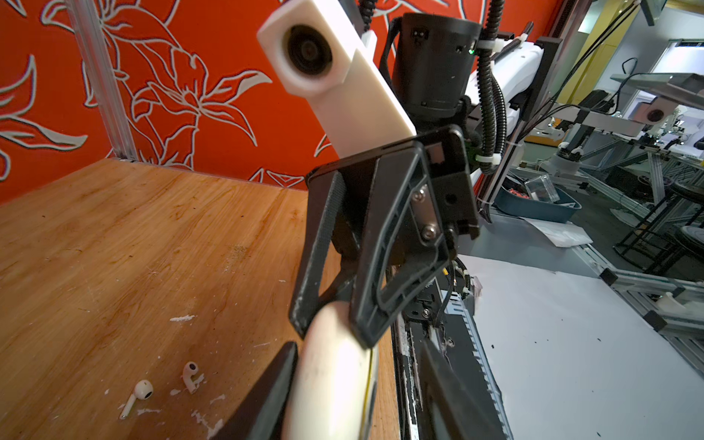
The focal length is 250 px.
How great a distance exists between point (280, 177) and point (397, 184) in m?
0.675

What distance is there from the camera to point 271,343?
0.338 metres

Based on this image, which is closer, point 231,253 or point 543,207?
point 231,253

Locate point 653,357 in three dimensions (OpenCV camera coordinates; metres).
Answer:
(0.497, 0.211, 0.412)

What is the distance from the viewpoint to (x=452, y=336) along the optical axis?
15.28 inches

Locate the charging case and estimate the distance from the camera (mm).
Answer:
(329,374), 81 mm

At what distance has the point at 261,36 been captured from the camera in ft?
0.384

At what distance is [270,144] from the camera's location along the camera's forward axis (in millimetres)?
697

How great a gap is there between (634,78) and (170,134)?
110.8cm

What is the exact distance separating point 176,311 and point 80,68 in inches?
24.69

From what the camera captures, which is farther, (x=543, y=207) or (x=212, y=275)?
(x=543, y=207)

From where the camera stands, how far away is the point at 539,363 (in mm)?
375

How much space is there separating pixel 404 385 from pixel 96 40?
91.4 cm

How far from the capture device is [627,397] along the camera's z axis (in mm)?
353

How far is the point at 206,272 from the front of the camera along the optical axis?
1.353 ft

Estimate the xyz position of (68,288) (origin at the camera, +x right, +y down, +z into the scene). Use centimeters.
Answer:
(-39.2, 8.8, 35.7)

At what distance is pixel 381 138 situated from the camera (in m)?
0.150

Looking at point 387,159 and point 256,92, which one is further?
point 256,92
